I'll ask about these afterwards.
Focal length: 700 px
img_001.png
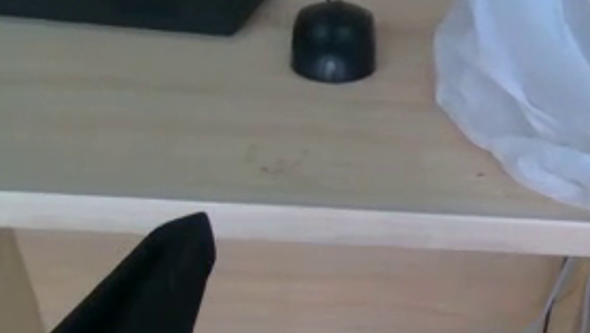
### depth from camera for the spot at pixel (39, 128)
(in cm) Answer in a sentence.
It's roughly 37.7 cm from the lens.

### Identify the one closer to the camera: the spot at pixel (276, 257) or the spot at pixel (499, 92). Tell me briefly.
Closer: the spot at pixel (499, 92)

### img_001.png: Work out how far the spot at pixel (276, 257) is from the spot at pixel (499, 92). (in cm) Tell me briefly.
About 60.8 cm.

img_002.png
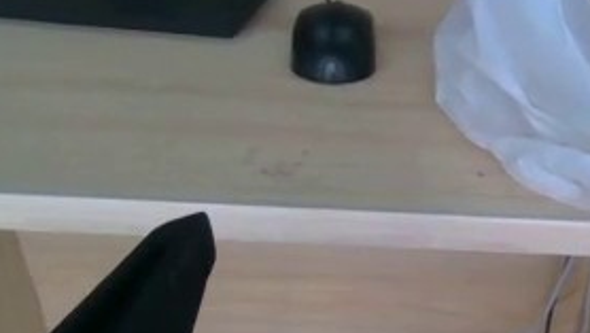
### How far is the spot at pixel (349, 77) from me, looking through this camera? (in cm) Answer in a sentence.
Its depth is about 42.3 cm.

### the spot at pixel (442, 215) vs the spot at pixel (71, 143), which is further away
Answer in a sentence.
The spot at pixel (71, 143), it's more distant.

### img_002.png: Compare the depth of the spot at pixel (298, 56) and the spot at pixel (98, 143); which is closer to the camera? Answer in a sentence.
The spot at pixel (98, 143) is the nearer one.

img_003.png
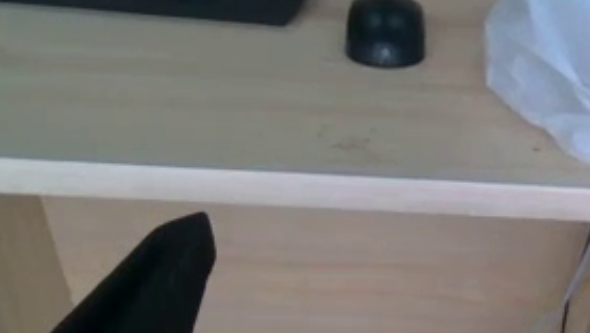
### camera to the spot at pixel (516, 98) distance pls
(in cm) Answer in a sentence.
I'd say 38.1 cm.

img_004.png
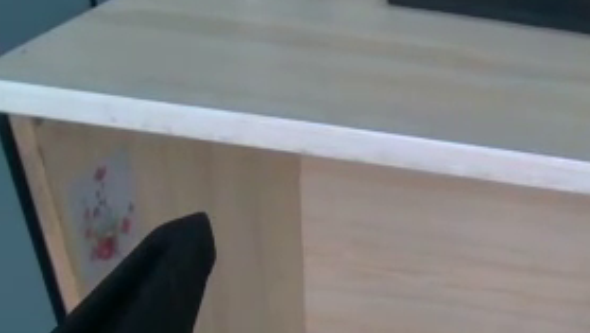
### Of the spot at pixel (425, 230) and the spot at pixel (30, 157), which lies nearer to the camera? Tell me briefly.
the spot at pixel (30, 157)

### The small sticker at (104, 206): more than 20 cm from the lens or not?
Yep

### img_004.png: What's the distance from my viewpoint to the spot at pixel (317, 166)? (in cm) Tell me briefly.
About 92.7 cm from the camera.

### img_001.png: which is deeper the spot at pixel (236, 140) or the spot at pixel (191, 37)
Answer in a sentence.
The spot at pixel (191, 37), it's more distant.

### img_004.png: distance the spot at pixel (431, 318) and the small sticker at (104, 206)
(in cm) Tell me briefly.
Looks like 61.2 cm.

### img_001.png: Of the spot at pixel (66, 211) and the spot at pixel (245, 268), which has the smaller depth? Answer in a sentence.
That would be the spot at pixel (66, 211).

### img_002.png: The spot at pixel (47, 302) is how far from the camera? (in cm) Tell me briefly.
Approximately 100.8 cm.

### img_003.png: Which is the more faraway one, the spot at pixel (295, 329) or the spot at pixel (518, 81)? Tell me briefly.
Farther: the spot at pixel (295, 329)

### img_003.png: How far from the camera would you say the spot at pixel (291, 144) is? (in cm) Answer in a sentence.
It's roughly 35.6 cm from the lens.

